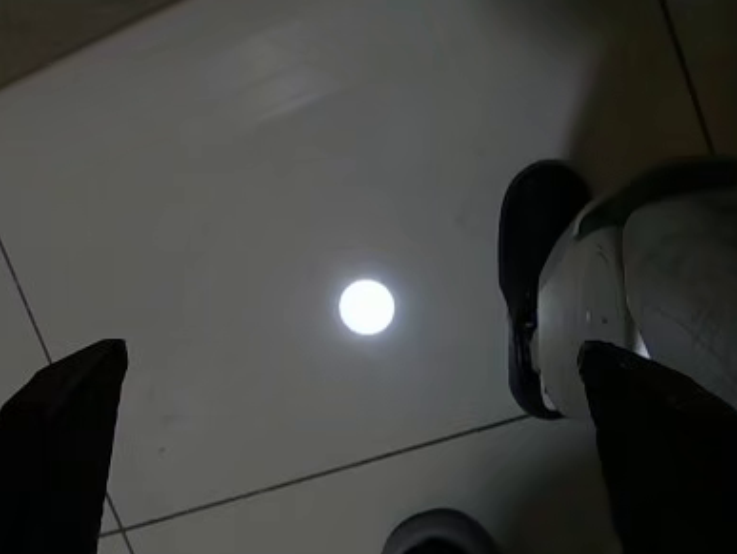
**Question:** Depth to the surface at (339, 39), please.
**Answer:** The surface at (339, 39) sits about 56.6 cm away.

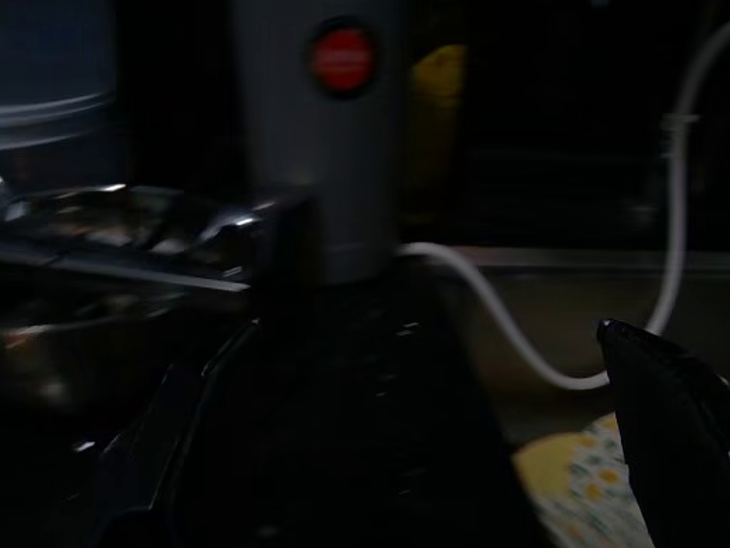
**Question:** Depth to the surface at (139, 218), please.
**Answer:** The surface at (139, 218) sits about 32.2 cm away.

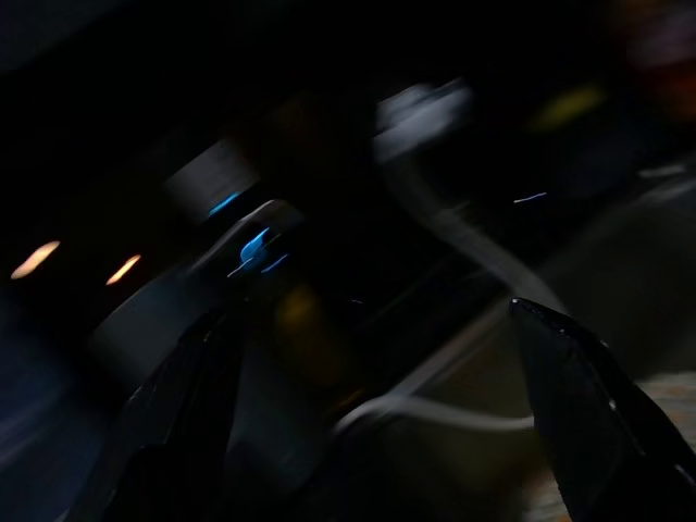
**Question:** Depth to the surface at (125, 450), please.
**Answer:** The surface at (125, 450) sits about 6.2 cm away.

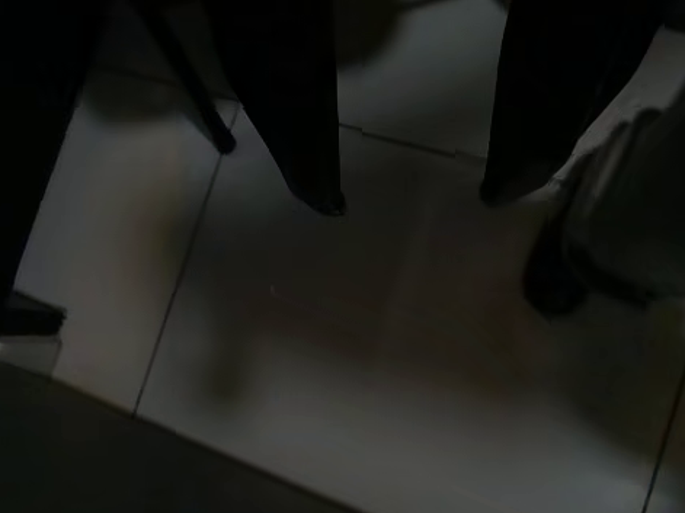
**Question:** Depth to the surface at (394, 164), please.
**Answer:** The surface at (394, 164) sits about 65.5 cm away.

